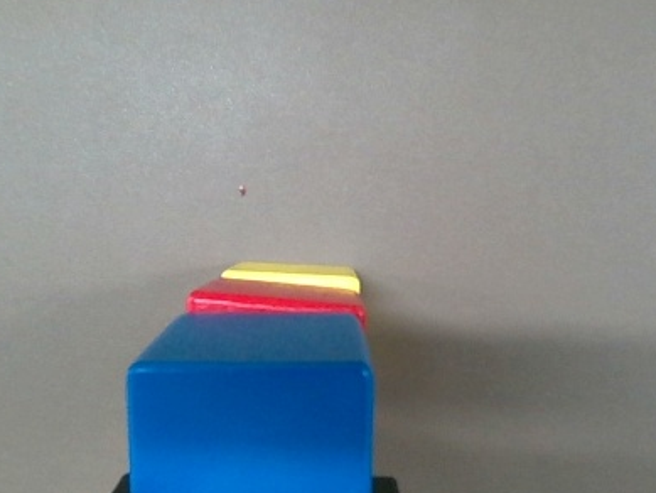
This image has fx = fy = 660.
Operator: I'm wondering how far the yellow cube @ (294, 274) is from the spot at pixel (307, 431).
Robot: approx. 12.0 centimeters
Operator: camera to the red block @ (277, 304) distance pls
Robot: approx. 18.5 centimeters
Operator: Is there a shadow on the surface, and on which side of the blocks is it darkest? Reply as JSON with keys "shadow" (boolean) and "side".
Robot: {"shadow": true, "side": "right"}
Operator: Please determine how far apart the blue block @ (252, 451) and the red block @ (277, 304) are.
Robot: approx. 6.4 centimeters
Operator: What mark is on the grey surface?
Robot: There is a tiny dark reddish speck on the otherwise plain grey surface.
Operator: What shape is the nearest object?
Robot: A block with slightly rounded edges
Operator: What's the 3D distance the spot at pixel (471, 31) to the spot at pixel (489, 12)?
Robot: approx. 1.0 centimeters
